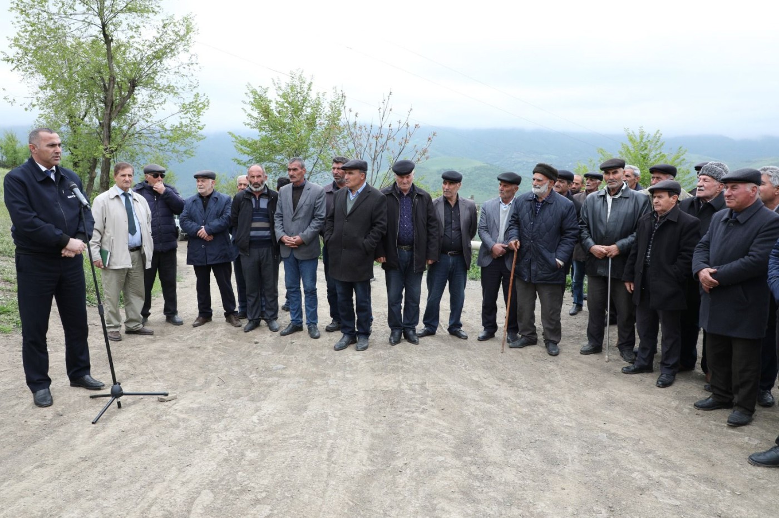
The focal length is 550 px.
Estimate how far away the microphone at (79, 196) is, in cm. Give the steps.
Edge pixels: (70, 182), (89, 208)
Real size parallel to the image plane ≈ 27.7 cm
Apparent size = sqrt((89 - 70)^2 + (208 - 182)^2) = 32 px
Depth = focal length * real size / apparent size = 550 * 27.7 / 32 = 476.1 cm
